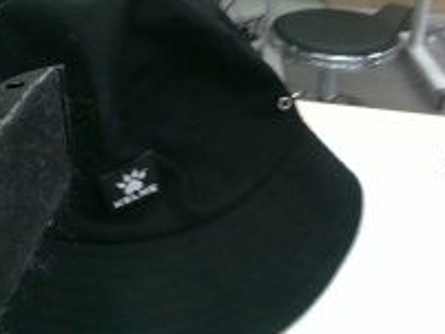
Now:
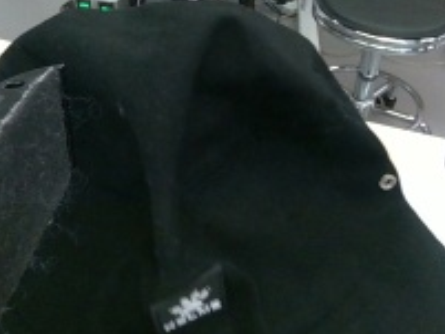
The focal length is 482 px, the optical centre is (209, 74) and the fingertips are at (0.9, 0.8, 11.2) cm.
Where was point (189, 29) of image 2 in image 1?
out of view
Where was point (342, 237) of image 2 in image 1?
[251, 144]
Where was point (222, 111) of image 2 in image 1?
[151, 52]
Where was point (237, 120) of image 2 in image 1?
[164, 60]
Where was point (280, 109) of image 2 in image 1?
[192, 46]
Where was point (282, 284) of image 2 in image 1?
[205, 176]
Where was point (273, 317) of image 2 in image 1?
[199, 198]
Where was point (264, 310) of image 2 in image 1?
[192, 193]
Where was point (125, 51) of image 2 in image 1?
[73, 2]
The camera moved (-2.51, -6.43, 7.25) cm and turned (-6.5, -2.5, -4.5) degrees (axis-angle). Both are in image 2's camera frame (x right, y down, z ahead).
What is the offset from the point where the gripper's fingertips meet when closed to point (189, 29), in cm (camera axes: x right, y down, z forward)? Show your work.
In image 1: out of view, so can't triangulate
Depth by eye: about 19.2 cm
Right of the camera = (x - centre x) * depth / focal length = (189 - 209) * 19.2 / 482 = -0.8 cm
Down from the camera = (y - centre y) * depth / focal length = (29 - 74) * 19.2 / 482 = -1.8 cm
From the fingertips = (right, down, depth) - fingertips = (-0.8, -1.8, 19.2) - (0.9, 0.8, 11.2) = (-1.7, -2.6, 8.0) cm
Between the fingers? no
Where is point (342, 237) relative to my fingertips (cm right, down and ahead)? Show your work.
In image 1: (251, 144)
Lens distortion: small
Without the rotation = (251, 144) rotated by (6.5, 2.5, 4.5) degrees = (268, 93)
Parallax in y = 93 - 237 = -144 px
Pixels from centre = 93 - 74 = 19 px
Depth = (focal length * move down - pixels from centre * move ahead) / parallax = (482 * (-6.43) - 19 * 7.25) / (-144) = (-3099.26 - 137.75) / (-144) = -3237.01 / (-144) = 22.5 cm
Right of the camera = (x - centre x) * depth / focal length = (342 - 209) * 22.5 / 482 = 6.2 cm
Down from the camera = (y - centre y) * depth / focal length = (237 - 74) * 22.5 / 482 = 7.6 cm
From the fingertips = (right, down, depth) - fingertips = (6.2, 7.6, 22.5) - (0.9, 0.8, 11.2) = (5.3, 6.8, 11.3) cm
Between the fingers? no
